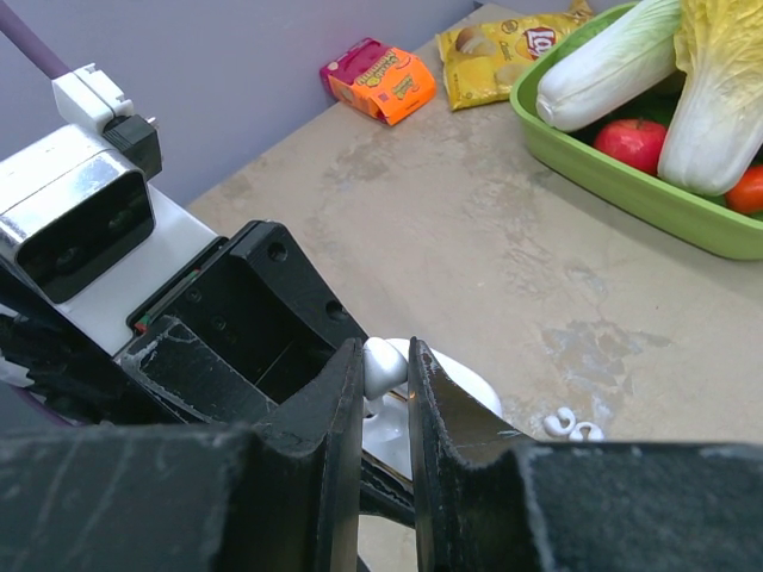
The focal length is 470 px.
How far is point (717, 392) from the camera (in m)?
0.41
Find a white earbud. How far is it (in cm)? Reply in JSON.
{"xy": [594, 435], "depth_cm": 3.4}
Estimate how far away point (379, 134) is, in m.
0.68
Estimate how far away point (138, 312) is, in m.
0.16
